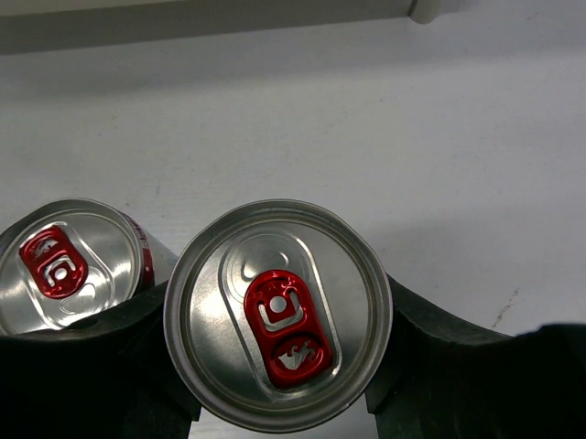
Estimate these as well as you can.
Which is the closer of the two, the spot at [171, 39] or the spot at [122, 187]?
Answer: The spot at [122, 187]
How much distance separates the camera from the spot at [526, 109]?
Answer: 29.7 centimeters
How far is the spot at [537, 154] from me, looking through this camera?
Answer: 28.2 centimeters
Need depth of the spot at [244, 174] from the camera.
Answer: 27.2 centimeters
